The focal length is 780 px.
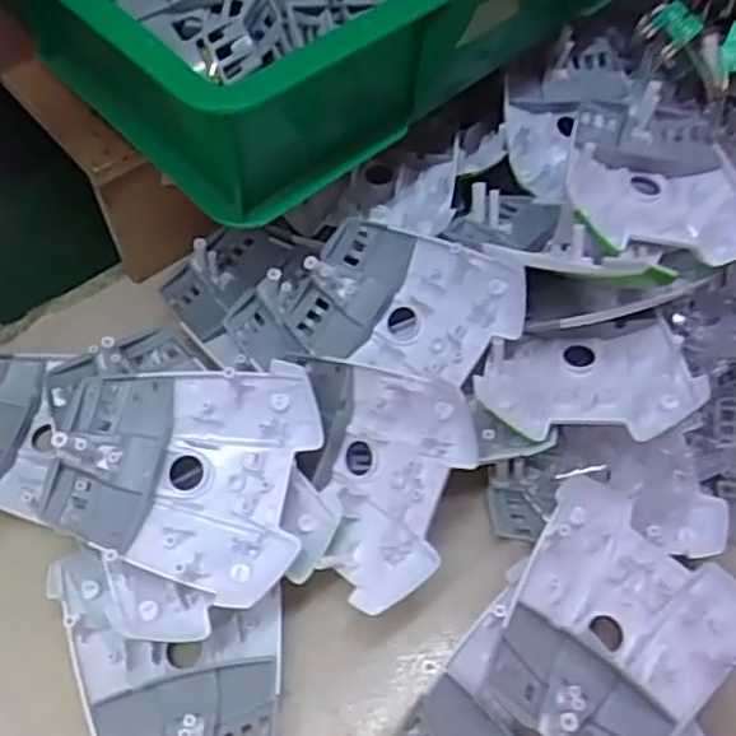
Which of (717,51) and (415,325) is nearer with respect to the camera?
(415,325)

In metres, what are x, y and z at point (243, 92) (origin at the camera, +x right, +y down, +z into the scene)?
(-0.047, -0.105, 0.298)

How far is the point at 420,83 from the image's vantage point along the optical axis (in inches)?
15.14

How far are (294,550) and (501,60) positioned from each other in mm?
306

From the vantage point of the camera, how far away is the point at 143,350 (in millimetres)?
407

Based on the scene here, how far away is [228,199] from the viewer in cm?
35.8

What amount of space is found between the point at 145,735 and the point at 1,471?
0.15 meters

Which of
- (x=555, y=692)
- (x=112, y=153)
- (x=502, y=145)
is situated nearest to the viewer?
(x=555, y=692)

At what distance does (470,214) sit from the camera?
1.344ft

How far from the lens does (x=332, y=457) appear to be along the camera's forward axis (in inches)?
14.44

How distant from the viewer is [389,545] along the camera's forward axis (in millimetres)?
345

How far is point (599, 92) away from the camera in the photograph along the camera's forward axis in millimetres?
470

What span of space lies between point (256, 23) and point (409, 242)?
0.419 ft

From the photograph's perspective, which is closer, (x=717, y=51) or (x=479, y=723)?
(x=479, y=723)

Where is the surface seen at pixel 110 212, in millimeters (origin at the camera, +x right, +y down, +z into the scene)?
(-138, -83, 418)

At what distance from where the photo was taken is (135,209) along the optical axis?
0.42 metres

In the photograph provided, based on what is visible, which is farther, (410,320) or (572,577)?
(410,320)

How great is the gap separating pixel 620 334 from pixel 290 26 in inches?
8.65

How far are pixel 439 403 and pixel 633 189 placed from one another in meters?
0.16

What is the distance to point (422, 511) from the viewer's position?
0.33 meters

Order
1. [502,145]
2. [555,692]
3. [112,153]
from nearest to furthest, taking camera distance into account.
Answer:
[555,692], [112,153], [502,145]

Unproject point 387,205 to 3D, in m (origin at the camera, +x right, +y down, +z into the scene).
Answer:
(0.011, -0.091, 0.440)

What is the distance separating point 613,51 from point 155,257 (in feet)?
1.00
